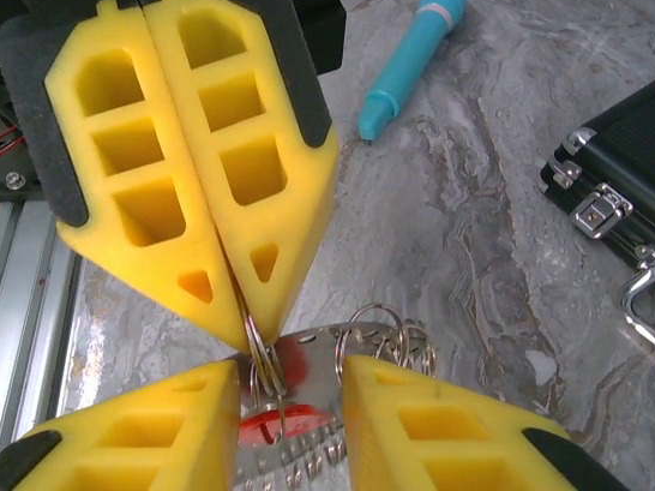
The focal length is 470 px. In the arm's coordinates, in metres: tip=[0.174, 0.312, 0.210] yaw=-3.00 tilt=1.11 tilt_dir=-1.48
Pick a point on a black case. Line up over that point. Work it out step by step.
Black case: pixel (606, 175)
Going straight down, the gripper lands at: (287, 402)
Offset right in the image ≈ 0.227 m
Offset up in the image ≈ 0.177 m
Image right, in the arm's axes = (cos(yaw), sin(yaw)) = (cos(-3.00), sin(-3.00)) = (-0.990, -0.141)
Image up, in the arm's axes = (-sin(yaw), cos(yaw)) = (0.141, -0.990)
Move = offset right × image right + offset up × image up = 0.227 × (-0.990, -0.141) + 0.177 × (0.141, -0.990) = (-0.200, -0.207) m
New position = tip + move = (0.174, 0.312) + (-0.200, -0.207) = (-0.026, 0.105) m
Length of the move = √((-0.200)² + (-0.207)²) = 0.288 m
Lined up already (within 0.02 m)? 0.288 ≥ 0.02, so no
